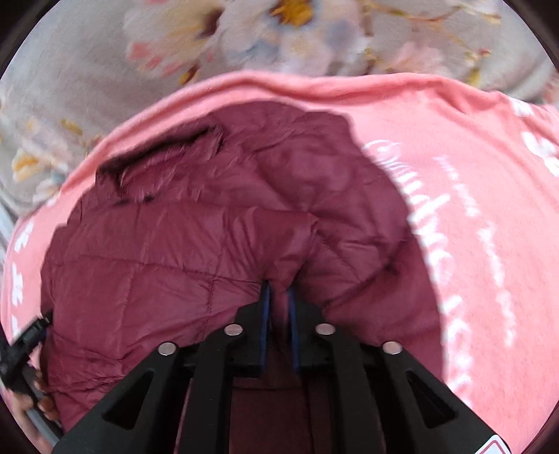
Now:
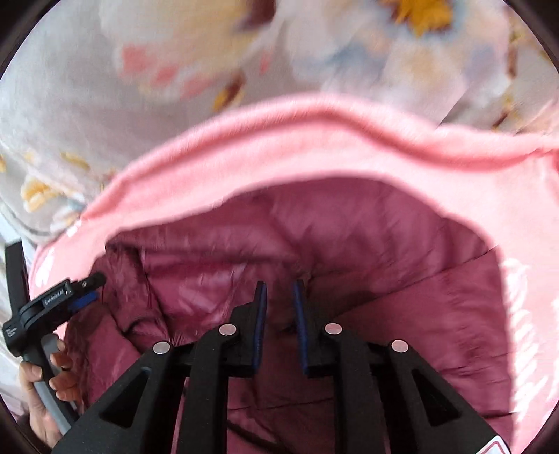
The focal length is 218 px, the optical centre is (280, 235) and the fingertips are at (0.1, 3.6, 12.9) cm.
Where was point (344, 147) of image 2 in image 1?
[255, 97]
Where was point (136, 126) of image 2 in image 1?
[128, 96]
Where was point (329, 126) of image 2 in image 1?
[247, 87]
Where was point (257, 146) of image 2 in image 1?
[204, 104]
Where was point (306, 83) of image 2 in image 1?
[234, 66]
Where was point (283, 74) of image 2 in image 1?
[221, 61]
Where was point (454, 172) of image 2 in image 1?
[333, 106]
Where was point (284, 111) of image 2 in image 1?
[221, 81]
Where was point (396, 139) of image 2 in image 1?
[286, 88]
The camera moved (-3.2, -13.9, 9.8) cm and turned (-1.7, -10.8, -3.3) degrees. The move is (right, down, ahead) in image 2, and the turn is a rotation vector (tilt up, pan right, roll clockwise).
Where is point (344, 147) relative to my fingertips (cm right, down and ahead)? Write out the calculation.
Same point in image 1: (255, 97)
Lens distortion: too large to triangulate
Depth ≈ 17.6 cm
Right of the camera ≈ 5.7 cm
Down from the camera ≈ -7.8 cm
Offset = (right, down, depth) − fingertips = (5.7, -7.8, 17.6) − (0.1, 3.6, 12.9) = (5.6, -11.4, 4.7) cm
Would closing now pinch that exact spot? no
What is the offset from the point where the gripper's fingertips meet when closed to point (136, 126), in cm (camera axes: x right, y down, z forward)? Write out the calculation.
Same point in image 1: (128, 96)
Lens distortion: too large to triangulate
Depth ≈ 19.6 cm
Right of the camera ≈ -17.5 cm
Down from the camera ≈ -13.2 cm
Offset = (right, down, depth) − fingertips = (-17.5, -13.2, 19.6) − (0.1, 3.6, 12.9) = (-17.6, -16.8, 6.7) cm
Would closing now pinch that exact spot? no
